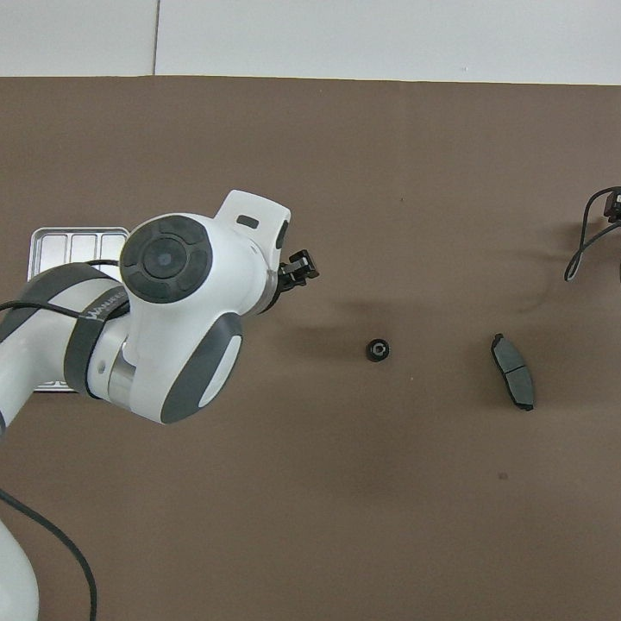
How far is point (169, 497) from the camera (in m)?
0.84
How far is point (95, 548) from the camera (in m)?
0.82
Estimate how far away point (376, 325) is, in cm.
87.8
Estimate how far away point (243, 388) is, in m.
0.86
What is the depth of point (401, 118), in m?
0.93
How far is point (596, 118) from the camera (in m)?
0.93
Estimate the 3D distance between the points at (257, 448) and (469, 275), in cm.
40.0
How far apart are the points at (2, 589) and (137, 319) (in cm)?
19.5
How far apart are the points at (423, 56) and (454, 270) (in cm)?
34.9
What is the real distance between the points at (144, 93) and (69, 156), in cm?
15.0
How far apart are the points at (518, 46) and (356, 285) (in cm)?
46.4
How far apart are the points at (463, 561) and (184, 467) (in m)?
0.42
